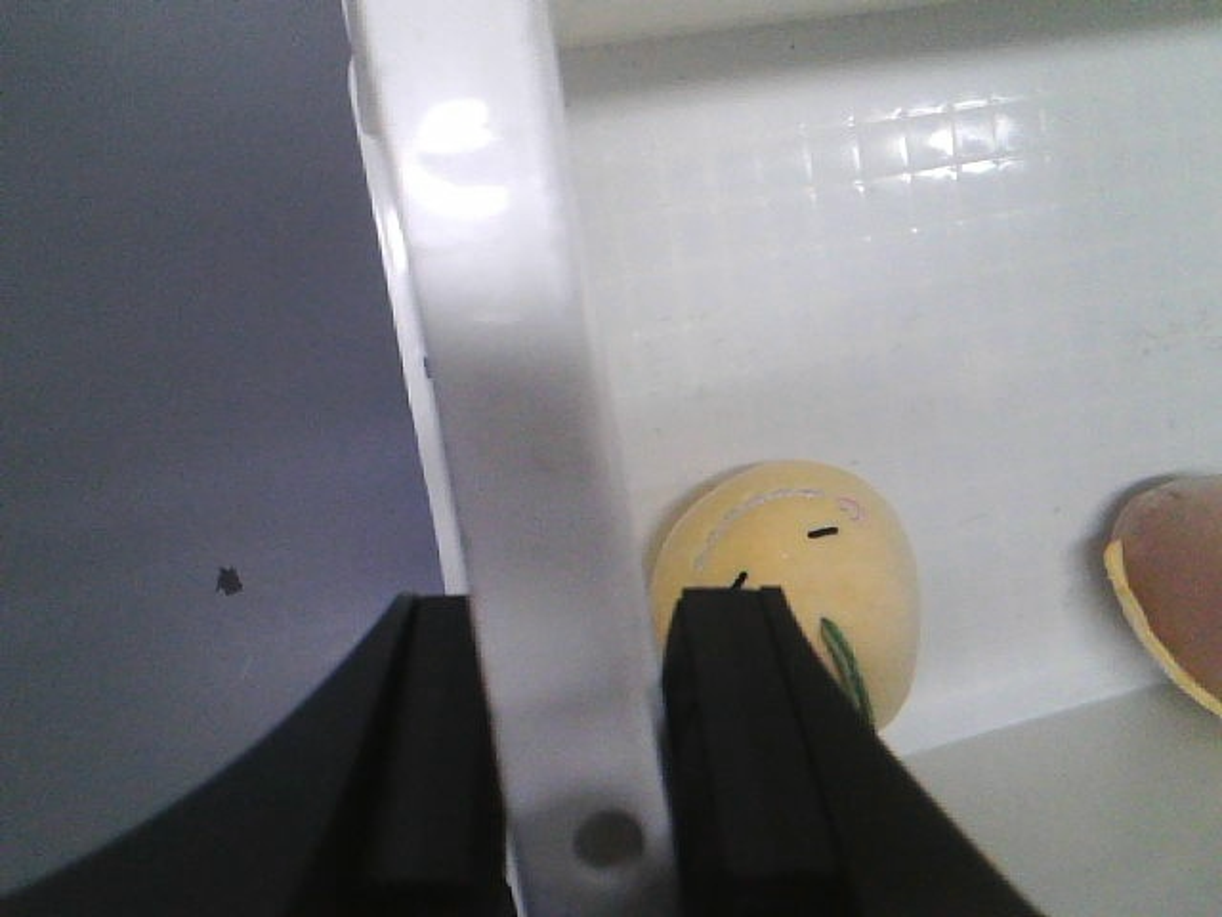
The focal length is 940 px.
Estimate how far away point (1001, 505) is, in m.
0.33
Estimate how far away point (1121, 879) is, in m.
0.25
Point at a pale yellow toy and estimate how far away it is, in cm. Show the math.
Location: (808, 530)
Opposite edges: (674, 525), (917, 621)
Size in pixels = sqrt((917 - 674)^2 + (621 - 525)^2) = 261 px
Real size: about 7.7 cm
Depth = focal length * real size / size in pixels = 940 * 7.7 / 261 = 27.7 cm
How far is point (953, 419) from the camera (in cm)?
32.4
